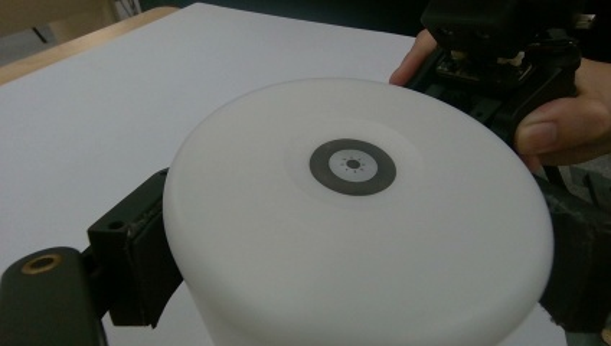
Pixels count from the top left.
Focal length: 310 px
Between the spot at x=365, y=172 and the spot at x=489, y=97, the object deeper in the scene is the spot at x=489, y=97.
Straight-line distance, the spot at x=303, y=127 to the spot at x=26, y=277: 6.6 cm.
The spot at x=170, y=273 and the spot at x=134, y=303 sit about 1.1 cm from each other.
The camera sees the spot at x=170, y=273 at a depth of 8.4 cm.
